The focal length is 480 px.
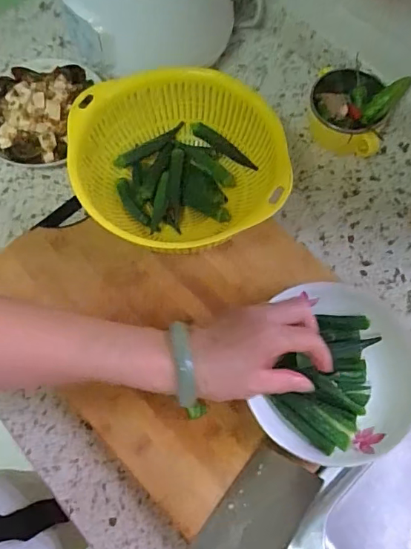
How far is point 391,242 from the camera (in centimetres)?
55.6

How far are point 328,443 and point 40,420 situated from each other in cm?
28.7

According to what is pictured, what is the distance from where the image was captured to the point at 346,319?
47.3cm

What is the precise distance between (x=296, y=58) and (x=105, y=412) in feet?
1.73

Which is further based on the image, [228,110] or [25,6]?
[25,6]

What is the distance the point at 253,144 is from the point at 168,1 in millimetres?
189

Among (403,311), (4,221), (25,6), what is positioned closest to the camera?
(403,311)

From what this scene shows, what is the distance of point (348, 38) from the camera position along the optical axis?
597 mm

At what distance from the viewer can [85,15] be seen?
536 mm

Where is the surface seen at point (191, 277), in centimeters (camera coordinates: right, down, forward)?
(-1.6, 0.3, 52.8)

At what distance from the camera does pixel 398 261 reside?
1.792 feet

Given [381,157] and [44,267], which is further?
[381,157]

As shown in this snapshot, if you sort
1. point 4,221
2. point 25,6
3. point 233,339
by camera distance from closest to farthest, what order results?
1. point 233,339
2. point 4,221
3. point 25,6

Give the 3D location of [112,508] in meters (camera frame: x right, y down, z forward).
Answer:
(-0.089, 0.224, 0.454)

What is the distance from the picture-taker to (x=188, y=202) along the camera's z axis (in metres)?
0.53

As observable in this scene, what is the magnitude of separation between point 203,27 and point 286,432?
1.605ft

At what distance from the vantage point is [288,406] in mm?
437

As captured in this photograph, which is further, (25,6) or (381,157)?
(25,6)

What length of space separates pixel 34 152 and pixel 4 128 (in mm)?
54

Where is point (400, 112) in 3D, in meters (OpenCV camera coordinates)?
(0.246, -0.203, 0.599)

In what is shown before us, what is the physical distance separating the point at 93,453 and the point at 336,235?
0.36 meters

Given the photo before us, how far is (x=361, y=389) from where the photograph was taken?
17.41 inches

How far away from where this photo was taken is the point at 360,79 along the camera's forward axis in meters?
0.59
